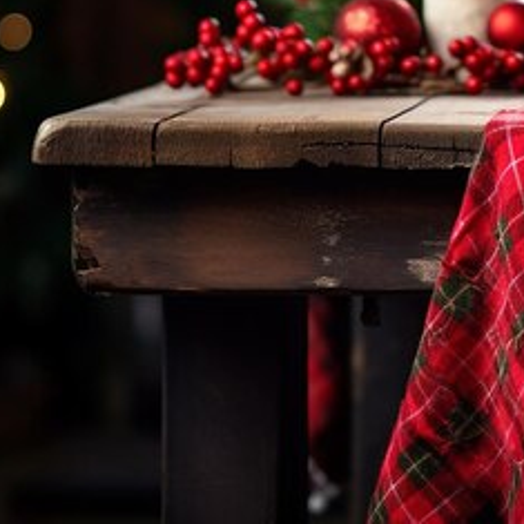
What's the camera's distance to the red ornament ball near (380, 21) in metres? Round it. Just the number. 2.3
